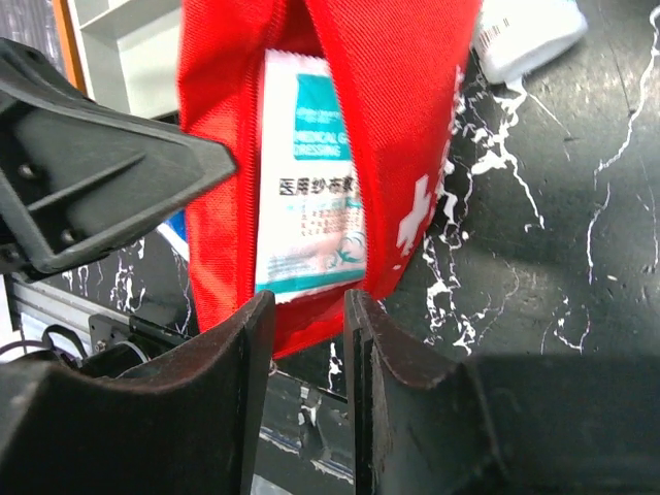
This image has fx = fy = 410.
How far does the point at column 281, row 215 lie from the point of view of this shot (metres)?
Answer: 0.163 metres from the camera.
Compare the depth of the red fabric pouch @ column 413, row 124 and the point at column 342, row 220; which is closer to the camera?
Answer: The red fabric pouch @ column 413, row 124, by the look of it.
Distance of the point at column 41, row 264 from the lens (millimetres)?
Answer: That's 156 millimetres.
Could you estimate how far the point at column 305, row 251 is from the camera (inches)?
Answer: Estimated at 6.9 inches.
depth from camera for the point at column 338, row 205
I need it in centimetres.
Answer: Around 17.7 centimetres.
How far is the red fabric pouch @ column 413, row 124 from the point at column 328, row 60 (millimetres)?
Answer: About 42 millimetres.
